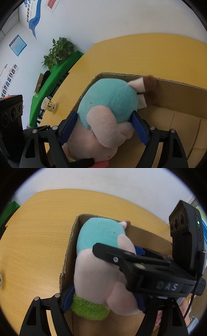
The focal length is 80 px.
### Depth reading at the plush toy seen at (107, 103) in centimetres? Digits only.
8.8

### Depth reading at the spot at pixel (67, 46) in centimetres? Digits only.
79.1

### Depth reading at the spot at pixel (58, 122) in centimetres? Digits only.
27.1

